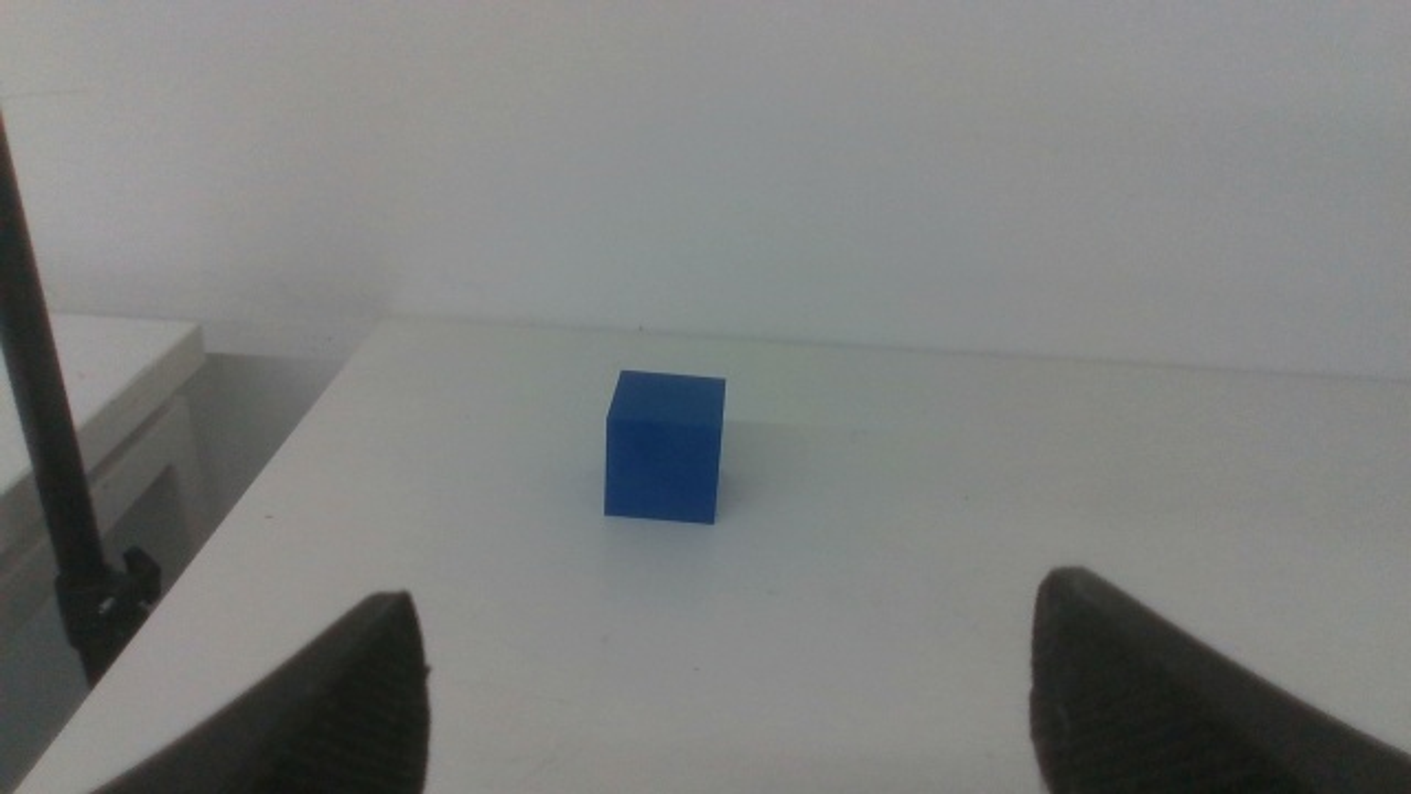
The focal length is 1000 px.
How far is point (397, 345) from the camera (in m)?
0.620
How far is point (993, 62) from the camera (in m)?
0.563
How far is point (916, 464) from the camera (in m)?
0.521
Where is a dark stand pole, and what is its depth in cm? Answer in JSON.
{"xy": [104, 596], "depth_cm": 45.5}
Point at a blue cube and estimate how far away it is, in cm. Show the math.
Pixel: (669, 406)
Endpoints: (657, 519), (668, 376)
Apparent size = sqrt((668 - 657)^2 + (519 - 376)^2) = 143 px
True size ≈ 6.6 cm
Depth = focal length * true size / apparent size = 1000 * 6.6 / 143 = 46.2 cm
